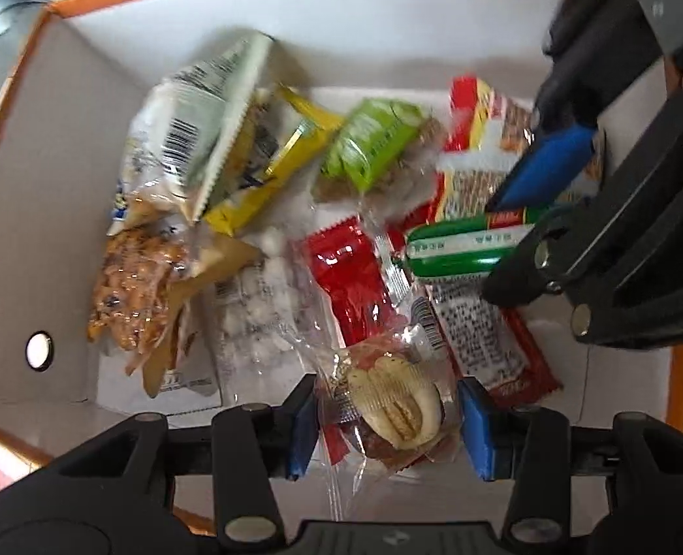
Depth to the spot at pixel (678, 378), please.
Around 4.5 in.
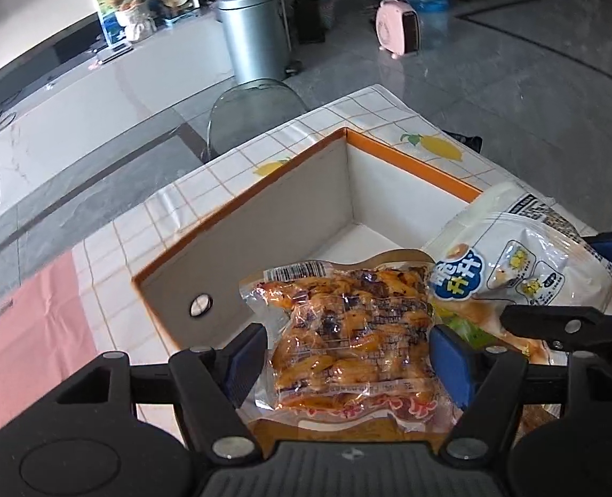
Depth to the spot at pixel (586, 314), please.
Around 4.7 in.
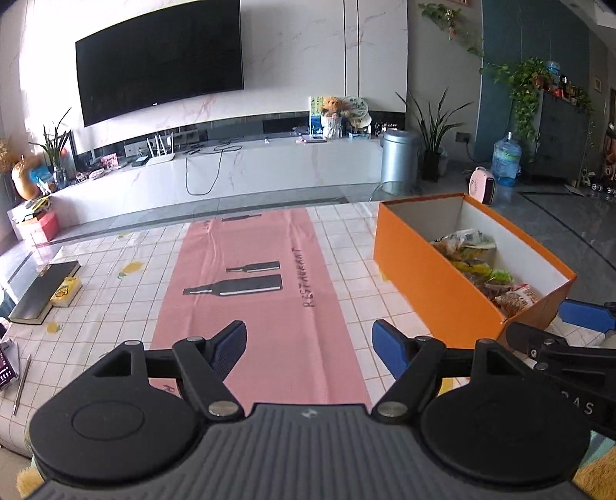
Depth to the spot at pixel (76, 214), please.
Around 63.7 in.
